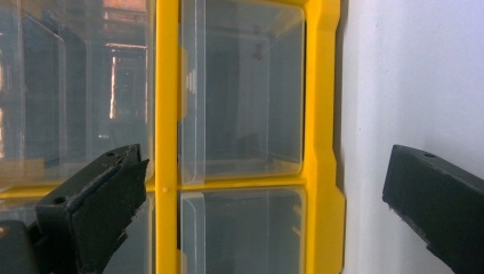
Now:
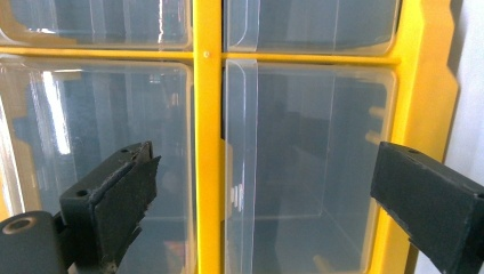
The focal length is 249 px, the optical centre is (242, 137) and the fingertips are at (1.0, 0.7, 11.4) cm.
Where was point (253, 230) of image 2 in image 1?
out of view
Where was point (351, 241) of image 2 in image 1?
out of view
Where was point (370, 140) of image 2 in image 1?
[295, 231]
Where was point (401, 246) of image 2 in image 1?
out of view
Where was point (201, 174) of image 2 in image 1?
out of view
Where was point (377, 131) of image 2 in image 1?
[297, 228]
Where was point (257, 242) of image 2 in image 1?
out of view
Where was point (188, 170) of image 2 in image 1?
out of view
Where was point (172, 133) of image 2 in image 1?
[136, 245]
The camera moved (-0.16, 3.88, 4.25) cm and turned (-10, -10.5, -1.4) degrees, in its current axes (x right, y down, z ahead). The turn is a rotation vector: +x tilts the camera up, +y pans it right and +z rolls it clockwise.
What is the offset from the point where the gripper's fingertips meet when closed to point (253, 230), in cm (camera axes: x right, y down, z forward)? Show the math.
Match in image 1: out of view, so can't triangulate
Estimated depth ≈ 13.2 cm
Right of the camera = (x − centre x) × depth / focal length = (253 − 242) × 13.2 / 249 = 0.6 cm
Down from the camera = (y − centre y) × depth / focal length = (230 − 137) × 13.2 / 249 = 4.9 cm
Offset = (right, down, depth) − fingertips = (0.6, 4.9, 13.2) − (1.0, 0.7, 11.4) = (-0.4, 4.2, 1.8) cm
Is that point where the fingertips would close? no
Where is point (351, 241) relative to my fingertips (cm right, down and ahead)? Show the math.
Match in image 1: out of view, so can't triangulate
Estimated depth ≈ 14.0 cm
Right of the camera = (x − centre x) × depth / focal length = (351 − 242) × 14.0 / 249 = 6.1 cm
Down from the camera = (y − centre y) × depth / focal length = (241 − 137) × 14.0 / 249 = 5.8 cm
Offset = (right, down, depth) − fingertips = (6.1, 5.8, 14.0) − (1.0, 0.7, 11.4) = (5.1, 5.1, 2.6) cm
Is that point where the fingertips would close? no
